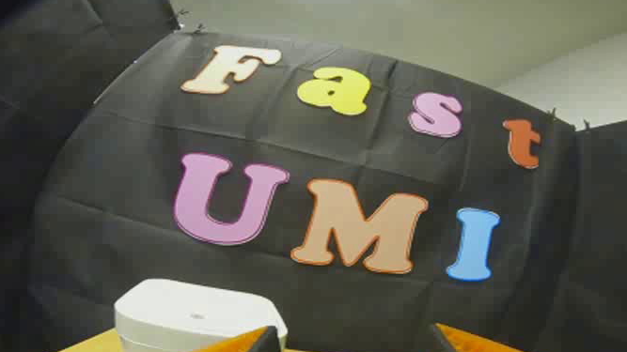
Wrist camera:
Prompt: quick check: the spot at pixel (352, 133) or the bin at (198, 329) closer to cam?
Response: The bin at (198, 329).

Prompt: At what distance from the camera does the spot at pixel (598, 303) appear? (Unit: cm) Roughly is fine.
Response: About 46 centimetres.

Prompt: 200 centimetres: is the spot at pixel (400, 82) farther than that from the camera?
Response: Nope.

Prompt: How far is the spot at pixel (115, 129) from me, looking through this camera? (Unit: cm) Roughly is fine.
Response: About 82 centimetres.

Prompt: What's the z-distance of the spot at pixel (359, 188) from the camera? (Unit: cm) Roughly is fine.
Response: About 81 centimetres.

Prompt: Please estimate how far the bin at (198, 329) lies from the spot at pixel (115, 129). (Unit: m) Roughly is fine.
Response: About 0.87 metres.

